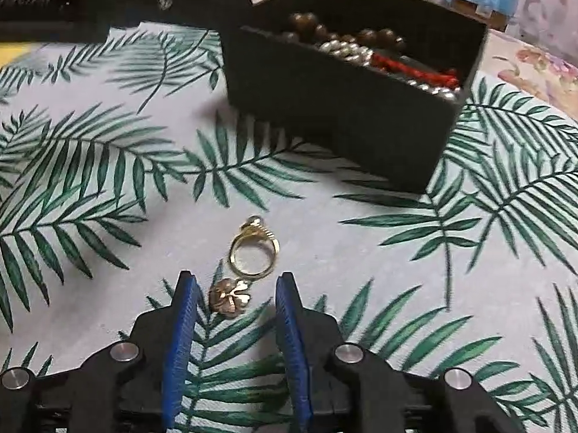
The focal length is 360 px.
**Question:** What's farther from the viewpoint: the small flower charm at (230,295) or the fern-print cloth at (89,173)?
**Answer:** It would be the fern-print cloth.

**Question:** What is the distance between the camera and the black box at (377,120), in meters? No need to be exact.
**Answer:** The depth is 0.15 m.

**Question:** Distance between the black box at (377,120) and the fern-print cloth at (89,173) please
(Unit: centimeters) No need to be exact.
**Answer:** Straight line: 15 cm.

